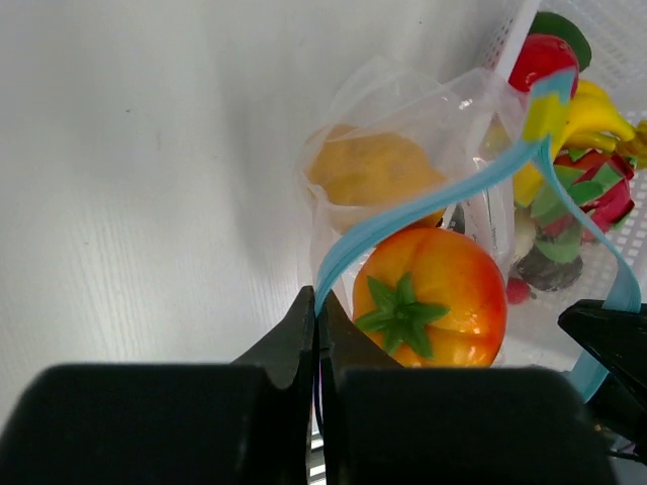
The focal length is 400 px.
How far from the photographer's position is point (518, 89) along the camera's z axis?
0.327 m

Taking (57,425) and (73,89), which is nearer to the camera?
(57,425)

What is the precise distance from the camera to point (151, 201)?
0.335m

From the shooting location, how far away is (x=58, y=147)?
30.7cm

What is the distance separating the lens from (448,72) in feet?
1.318

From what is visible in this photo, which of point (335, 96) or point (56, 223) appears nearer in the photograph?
point (56, 223)

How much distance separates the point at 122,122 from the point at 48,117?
0.172 ft

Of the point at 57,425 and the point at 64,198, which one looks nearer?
the point at 57,425

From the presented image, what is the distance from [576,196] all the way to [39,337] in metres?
0.473

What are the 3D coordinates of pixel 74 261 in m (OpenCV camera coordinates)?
(-0.208, 0.012, 0.324)

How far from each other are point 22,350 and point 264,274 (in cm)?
21.0

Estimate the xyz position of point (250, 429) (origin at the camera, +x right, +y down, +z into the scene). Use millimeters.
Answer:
(-6, 15, 31)

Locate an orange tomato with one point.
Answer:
(445,282)

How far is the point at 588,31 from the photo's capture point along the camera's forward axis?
1.381 feet

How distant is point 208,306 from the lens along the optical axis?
368 millimetres

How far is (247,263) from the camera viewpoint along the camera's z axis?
0.372m

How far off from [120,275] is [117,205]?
0.060 meters

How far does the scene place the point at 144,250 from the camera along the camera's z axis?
1.116ft

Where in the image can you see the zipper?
(434, 200)
